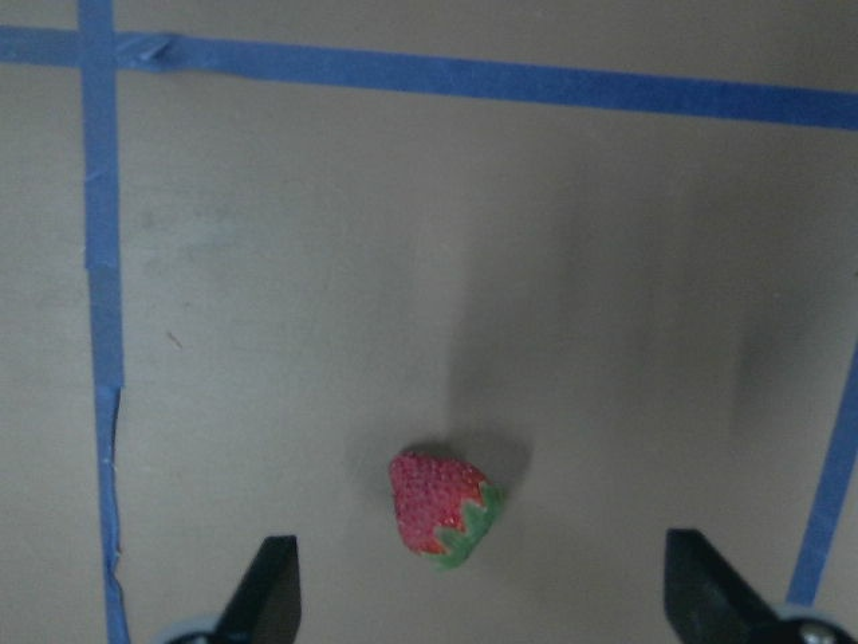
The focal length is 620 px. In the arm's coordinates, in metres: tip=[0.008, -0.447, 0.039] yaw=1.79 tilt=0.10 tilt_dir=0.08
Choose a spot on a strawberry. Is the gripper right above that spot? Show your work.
Strawberry: at (448, 503)
Going straight down, the gripper lands at: (475, 514)
Error right in the picture: about -0.008 m
Error up in the picture: about 0.003 m
Picture right, in the arm's axes = (cos(yaw), sin(yaw)) = (cos(1.79), sin(1.79)) = (-0.217, 0.976)
Picture up, in the arm's axes = (-sin(yaw), cos(yaw)) = (-0.976, -0.217)
Move = error right * picture right + error up * picture up = -0.008 * (-0.217, 0.976) + 0.003 * (-0.976, -0.217) = (-0.001, -0.008) m
Goal = tip + move = (0.008, -0.447) + (-0.001, -0.008) = (0.007, -0.455) m
Length of the move = sqrt((-0.001)^2 + (-0.008)^2) = 0.008 m
Lined up (within 0.02 m)? 0.008 < 0.02, so yes
